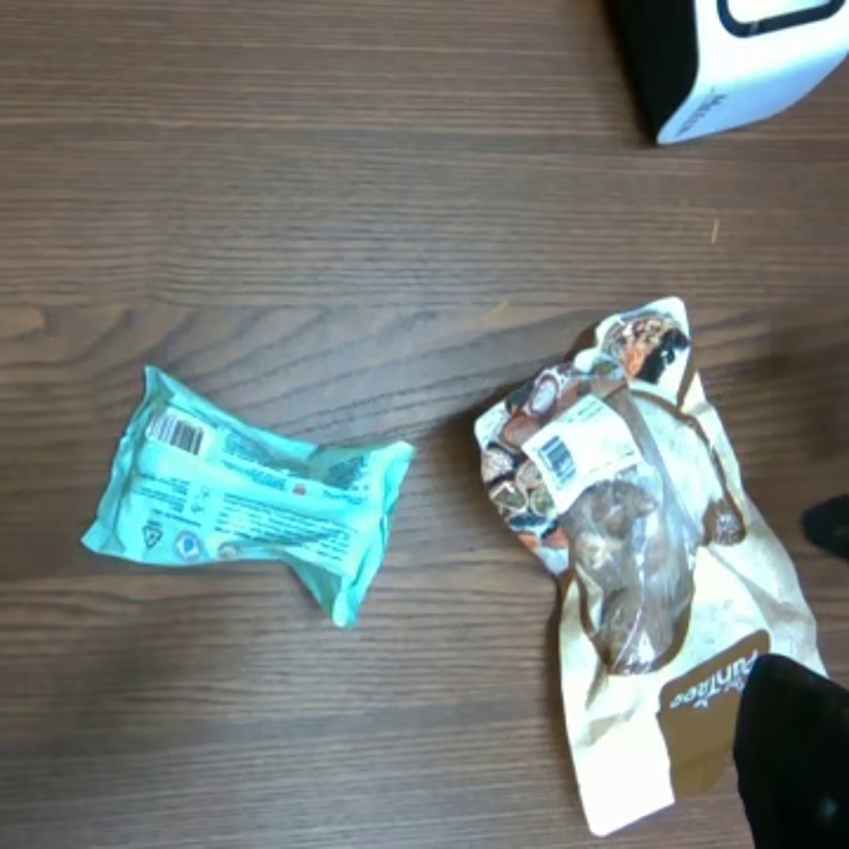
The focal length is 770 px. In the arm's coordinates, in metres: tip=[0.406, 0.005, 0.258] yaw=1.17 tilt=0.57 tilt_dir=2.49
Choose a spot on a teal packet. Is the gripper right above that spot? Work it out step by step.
Teal packet: at (227, 494)
Where the gripper would land: (230, 558)
Error right in the picture ~ -0.001 m
Error up in the picture ~ 0.027 m
Picture right, in the arm's axes = (cos(yaw), sin(yaw)) = (cos(1.17), sin(1.17)) = (0.390, 0.921)
Picture up, in the arm's axes = (-sin(yaw), cos(yaw)) = (-0.921, 0.390)
Move = error right * picture right + error up * picture up = -0.001 * (0.390, 0.921) + 0.027 * (-0.921, 0.390) = (-0.025, 0.010) m
New position = tip + move = (0.406, 0.005) + (-0.025, 0.010) = (0.381, 0.015) m
Distance to move = sqrt((-0.025)**2 + 0.010**2) = 0.027 m
Lined up (within 0.02 m)? 0.027 >= 0.02, so no
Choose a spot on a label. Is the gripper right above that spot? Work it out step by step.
Label: at (583, 449)
Where the gripper would land: (230, 558)
Error right in the picture ~ 0.157 m
Error up in the picture ~ 0.049 m
Picture right, in the arm's axes = (cos(yaw), sin(yaw)) = (cos(1.17), sin(1.17)) = (0.390, 0.921)
Picture up, in the arm's axes = (-sin(yaw), cos(yaw)) = (-0.921, 0.390)
Move = error right * picture right + error up * picture up = 0.157 * (0.390, 0.921) + 0.049 * (-0.921, 0.390) = (0.016, 0.164) m
New position = tip + move = (0.406, 0.005) + (0.016, 0.164) = (0.422, 0.169) m
Distance to move = sqrt(0.016**2 + 0.164**2) = 0.165 m
Lined up (within 0.02 m)? 0.165 >= 0.02, so no
